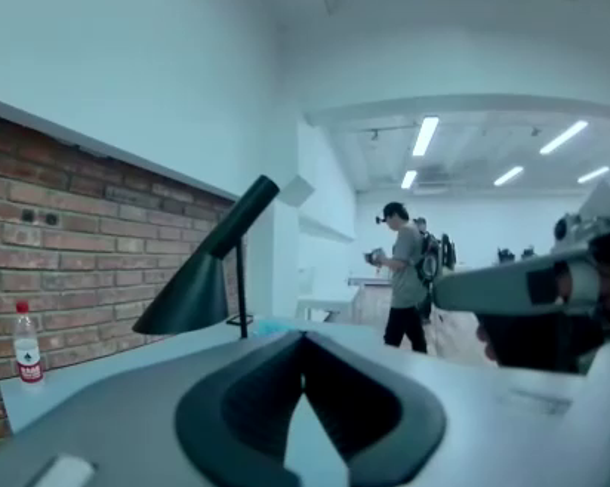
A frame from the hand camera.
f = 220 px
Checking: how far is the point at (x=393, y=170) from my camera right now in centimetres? about 486 cm
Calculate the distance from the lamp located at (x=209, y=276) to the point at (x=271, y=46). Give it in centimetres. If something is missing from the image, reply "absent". about 194 cm
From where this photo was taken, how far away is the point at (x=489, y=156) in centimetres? about 380 cm
